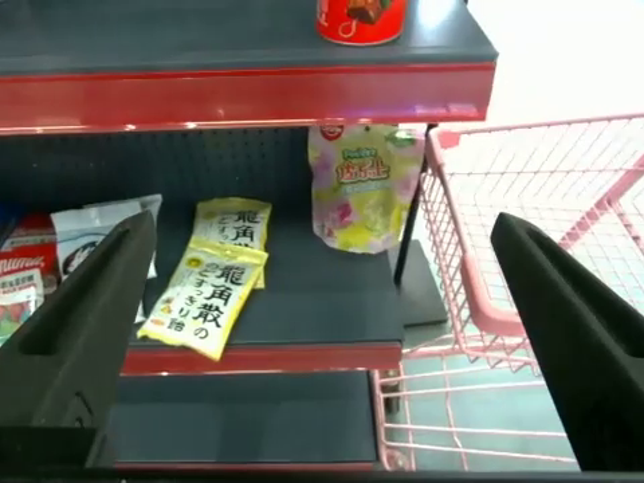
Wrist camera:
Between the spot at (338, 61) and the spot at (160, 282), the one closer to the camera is the spot at (338, 61).
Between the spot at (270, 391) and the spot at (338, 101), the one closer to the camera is the spot at (338, 101).
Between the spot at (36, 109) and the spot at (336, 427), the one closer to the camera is the spot at (36, 109).
